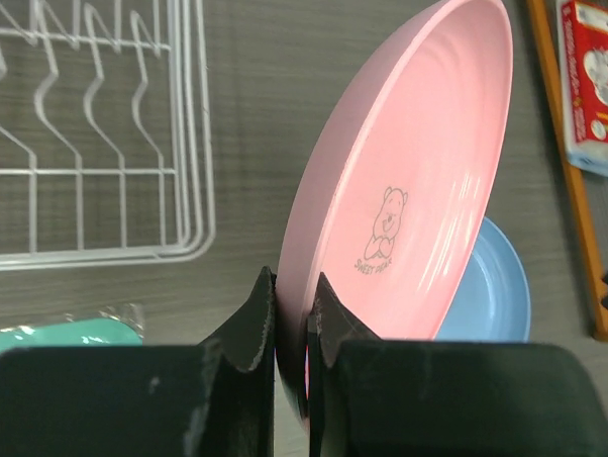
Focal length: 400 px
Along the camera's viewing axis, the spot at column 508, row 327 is 15.8 inches out.
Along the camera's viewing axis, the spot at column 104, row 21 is 13.5 inches out.
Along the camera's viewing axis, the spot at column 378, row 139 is 6.4 inches out.
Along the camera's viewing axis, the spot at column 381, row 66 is 4.4 inches out.
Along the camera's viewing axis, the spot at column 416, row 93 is 6.8 inches out.
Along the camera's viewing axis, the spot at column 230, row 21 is 15.0 inches out.
